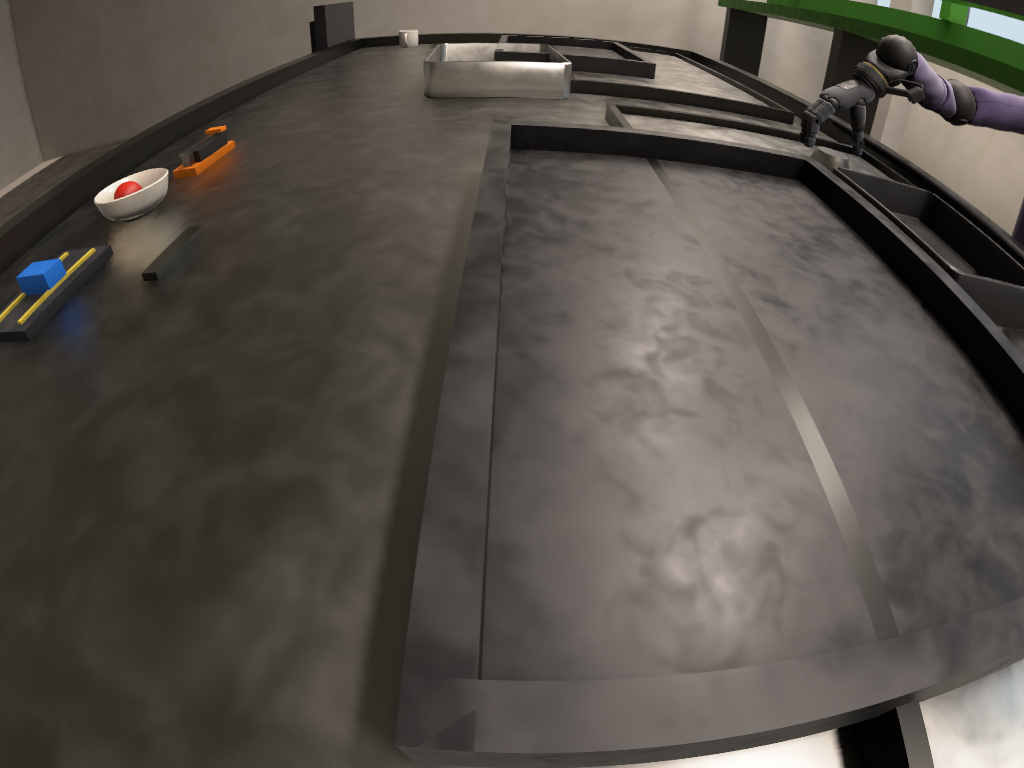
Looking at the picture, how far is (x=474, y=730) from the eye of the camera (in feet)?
0.459

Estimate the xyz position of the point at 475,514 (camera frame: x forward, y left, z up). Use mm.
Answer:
(203, 14, -51)

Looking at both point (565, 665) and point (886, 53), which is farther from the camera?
point (886, 53)

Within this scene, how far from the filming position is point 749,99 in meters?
1.296

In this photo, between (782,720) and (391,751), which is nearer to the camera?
(782,720)

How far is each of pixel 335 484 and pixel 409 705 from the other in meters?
0.171

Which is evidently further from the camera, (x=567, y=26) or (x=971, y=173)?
(x=567, y=26)

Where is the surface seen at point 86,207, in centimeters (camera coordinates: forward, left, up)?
(67.4, 74.6, 31.0)

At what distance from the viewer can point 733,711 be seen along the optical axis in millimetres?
142

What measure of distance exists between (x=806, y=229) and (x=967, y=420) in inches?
12.00

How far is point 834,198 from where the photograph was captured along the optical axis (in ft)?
1.888

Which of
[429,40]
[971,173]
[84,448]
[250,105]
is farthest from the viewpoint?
[971,173]

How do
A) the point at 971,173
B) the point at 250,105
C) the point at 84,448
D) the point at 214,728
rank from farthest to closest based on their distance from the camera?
the point at 971,173
the point at 250,105
the point at 84,448
the point at 214,728

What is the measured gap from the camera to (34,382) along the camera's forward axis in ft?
1.139

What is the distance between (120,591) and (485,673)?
216mm

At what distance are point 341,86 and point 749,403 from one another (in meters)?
1.428

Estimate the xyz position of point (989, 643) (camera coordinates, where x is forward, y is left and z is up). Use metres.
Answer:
(0.143, -0.211, -0.114)

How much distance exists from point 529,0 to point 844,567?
209.66 inches

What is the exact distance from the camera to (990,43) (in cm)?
132.3

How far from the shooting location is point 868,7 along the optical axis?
2145 millimetres

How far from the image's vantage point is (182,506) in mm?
273

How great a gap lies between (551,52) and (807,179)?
969 millimetres

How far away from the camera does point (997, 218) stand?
9.187 ft
